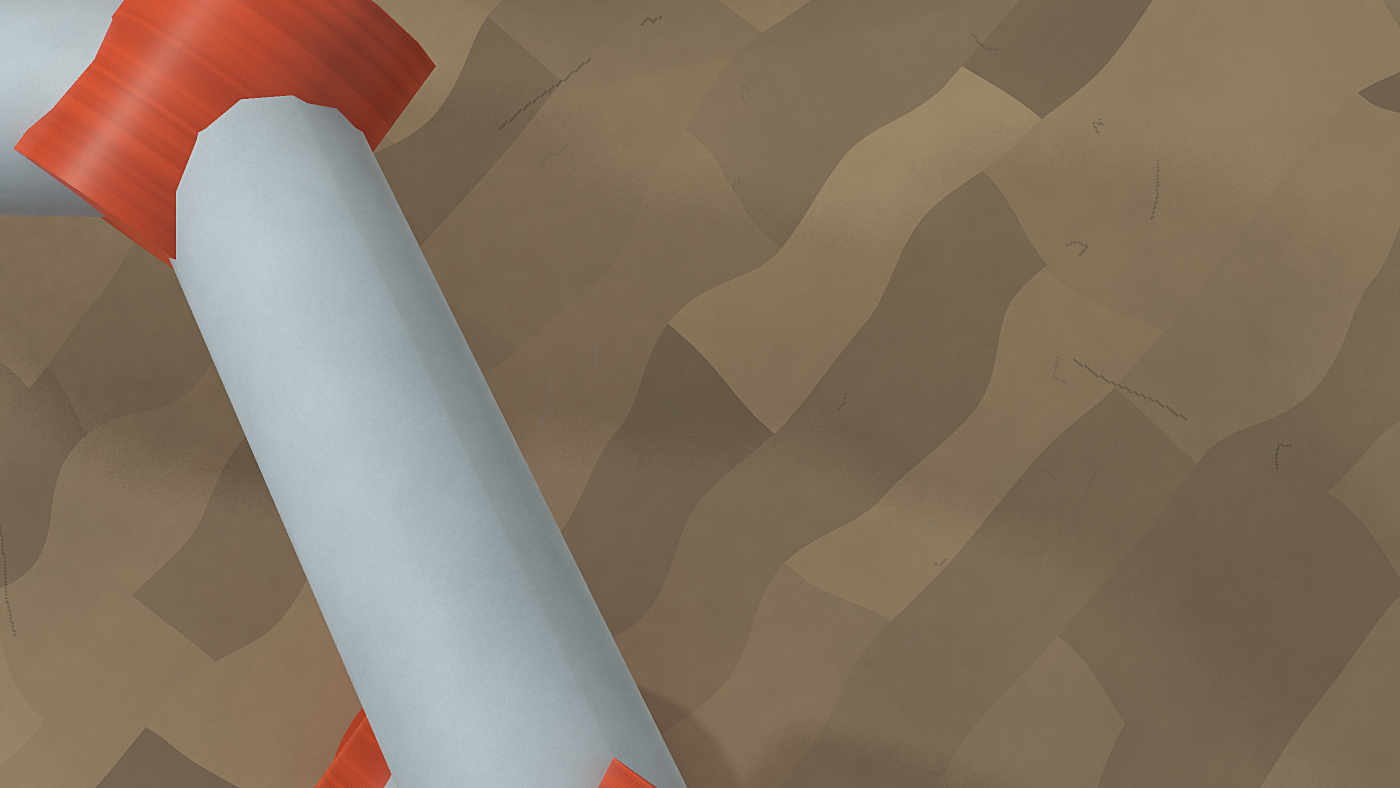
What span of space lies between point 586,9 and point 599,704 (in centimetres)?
38.8

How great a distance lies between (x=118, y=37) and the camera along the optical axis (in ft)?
2.372

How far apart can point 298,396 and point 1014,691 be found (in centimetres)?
33.6

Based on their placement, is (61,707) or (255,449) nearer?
(255,449)

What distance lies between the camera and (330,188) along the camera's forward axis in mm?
698

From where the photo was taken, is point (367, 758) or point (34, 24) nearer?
point (34, 24)

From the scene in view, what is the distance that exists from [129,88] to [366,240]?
0.248ft

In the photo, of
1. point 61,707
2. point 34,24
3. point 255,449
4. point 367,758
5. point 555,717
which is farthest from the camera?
point 61,707

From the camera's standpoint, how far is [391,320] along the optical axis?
2.217 ft

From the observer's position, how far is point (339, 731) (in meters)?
0.926

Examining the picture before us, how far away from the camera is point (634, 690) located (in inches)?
25.14

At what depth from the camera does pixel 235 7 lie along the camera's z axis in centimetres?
71.3

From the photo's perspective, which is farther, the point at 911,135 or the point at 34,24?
the point at 911,135

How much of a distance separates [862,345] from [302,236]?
0.294 meters

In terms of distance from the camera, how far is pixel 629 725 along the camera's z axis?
2.041ft

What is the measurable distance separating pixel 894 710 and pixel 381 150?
248 millimetres

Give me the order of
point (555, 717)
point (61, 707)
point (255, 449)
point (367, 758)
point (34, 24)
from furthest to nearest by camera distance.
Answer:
point (61, 707) → point (367, 758) → point (34, 24) → point (255, 449) → point (555, 717)

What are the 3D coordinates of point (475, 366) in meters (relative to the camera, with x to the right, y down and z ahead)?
(-0.054, -0.007, 0.690)

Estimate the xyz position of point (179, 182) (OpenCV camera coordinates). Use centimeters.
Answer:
(-12.8, -5.2, 70.9)

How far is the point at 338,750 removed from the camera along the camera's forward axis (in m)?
0.894

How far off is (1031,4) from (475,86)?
186mm

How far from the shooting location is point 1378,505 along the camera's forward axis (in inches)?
36.71

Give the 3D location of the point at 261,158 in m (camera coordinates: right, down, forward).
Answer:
(-0.106, -0.057, 0.701)
